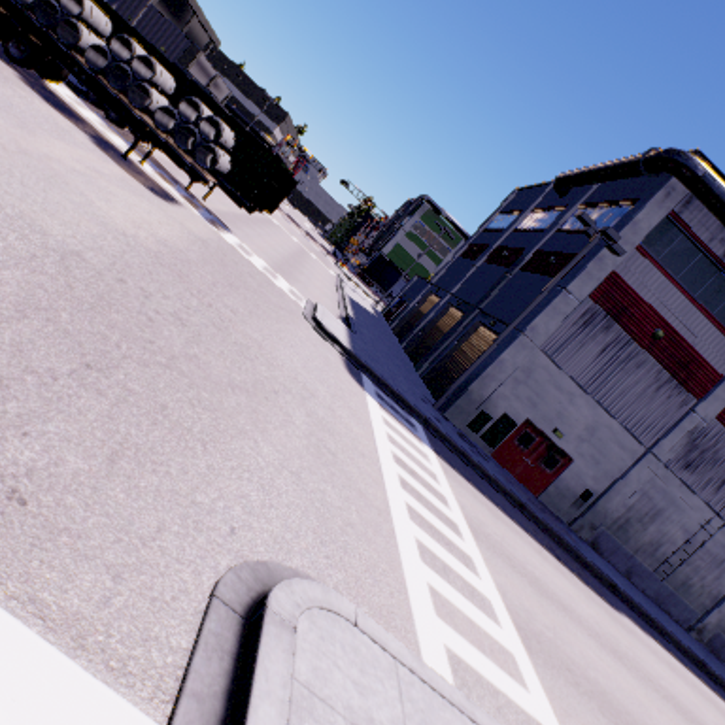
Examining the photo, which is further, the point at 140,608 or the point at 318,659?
the point at 318,659

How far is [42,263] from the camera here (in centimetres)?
794

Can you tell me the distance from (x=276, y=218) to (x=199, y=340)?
54726mm

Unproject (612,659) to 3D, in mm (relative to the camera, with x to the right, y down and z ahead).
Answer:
(5746, 6862, 14604)

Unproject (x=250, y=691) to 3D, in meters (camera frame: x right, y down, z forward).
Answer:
(-0.78, 2.25, 4.18)

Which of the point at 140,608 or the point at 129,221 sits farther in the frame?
the point at 129,221

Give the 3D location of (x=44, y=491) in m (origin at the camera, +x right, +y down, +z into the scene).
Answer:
(-2.46, 0.99, 4.56)

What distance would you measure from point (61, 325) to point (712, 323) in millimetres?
27167

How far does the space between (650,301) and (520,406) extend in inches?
277

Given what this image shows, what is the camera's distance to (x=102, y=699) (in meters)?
3.58

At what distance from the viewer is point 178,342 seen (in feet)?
31.2

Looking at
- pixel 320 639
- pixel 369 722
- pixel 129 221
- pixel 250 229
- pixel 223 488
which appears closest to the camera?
pixel 369 722

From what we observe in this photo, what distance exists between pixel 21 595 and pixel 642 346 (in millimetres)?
27213

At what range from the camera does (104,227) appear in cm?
1158

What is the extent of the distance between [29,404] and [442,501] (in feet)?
35.7

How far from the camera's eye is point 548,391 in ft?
88.8

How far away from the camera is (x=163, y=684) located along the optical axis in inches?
158

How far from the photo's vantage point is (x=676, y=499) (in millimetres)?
28505

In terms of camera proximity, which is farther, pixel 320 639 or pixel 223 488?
pixel 223 488

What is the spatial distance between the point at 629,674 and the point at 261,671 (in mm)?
13350

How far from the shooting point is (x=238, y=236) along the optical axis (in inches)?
1031

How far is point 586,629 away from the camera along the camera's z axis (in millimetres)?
15072

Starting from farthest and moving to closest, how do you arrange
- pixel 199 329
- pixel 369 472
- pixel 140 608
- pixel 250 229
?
pixel 250 229
pixel 369 472
pixel 199 329
pixel 140 608
